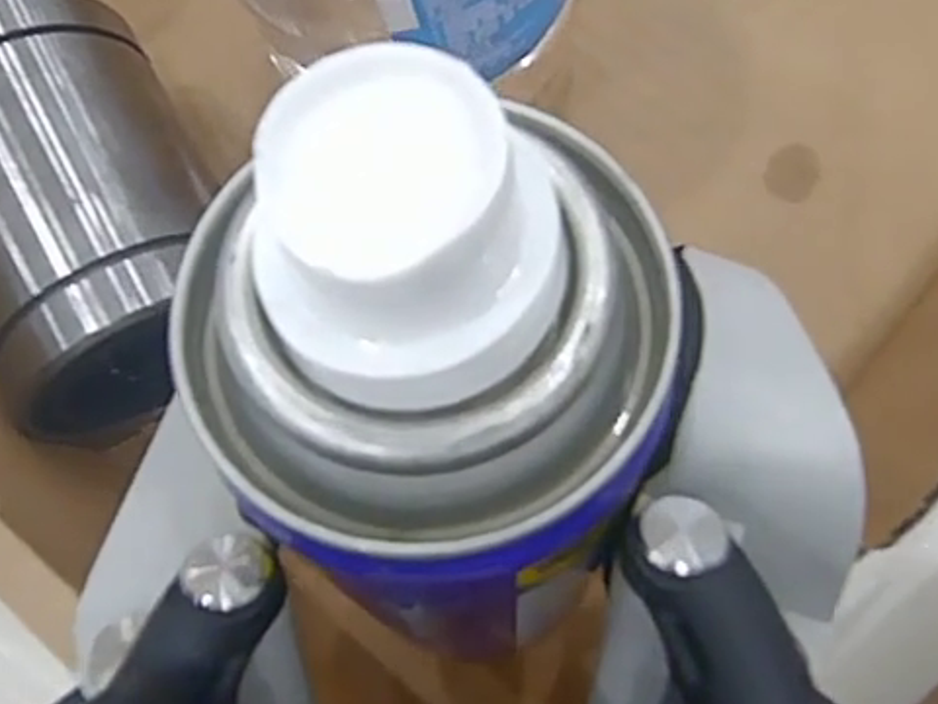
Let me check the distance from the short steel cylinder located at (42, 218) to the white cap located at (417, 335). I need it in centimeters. 11.1 centimeters
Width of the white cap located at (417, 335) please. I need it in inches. 1.0 inches
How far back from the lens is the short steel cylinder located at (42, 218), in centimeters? 15.5 centimeters
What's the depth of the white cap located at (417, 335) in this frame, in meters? 0.068 meters
